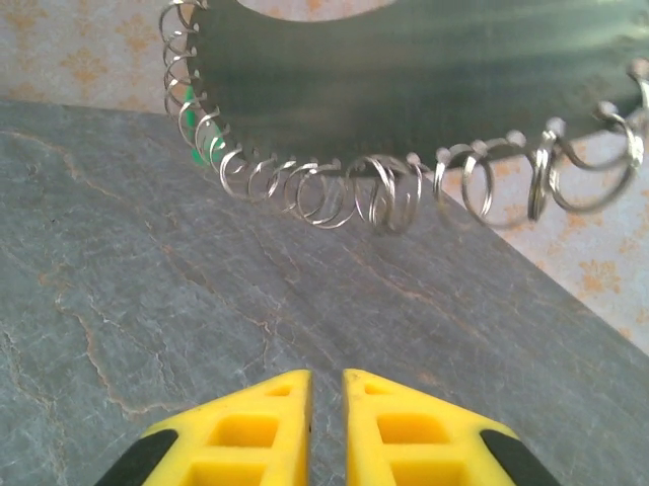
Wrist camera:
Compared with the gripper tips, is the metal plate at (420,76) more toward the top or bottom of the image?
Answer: top
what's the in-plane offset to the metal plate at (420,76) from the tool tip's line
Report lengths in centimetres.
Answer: right by 3, up by 7
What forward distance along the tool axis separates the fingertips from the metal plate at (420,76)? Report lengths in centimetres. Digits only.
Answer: 5
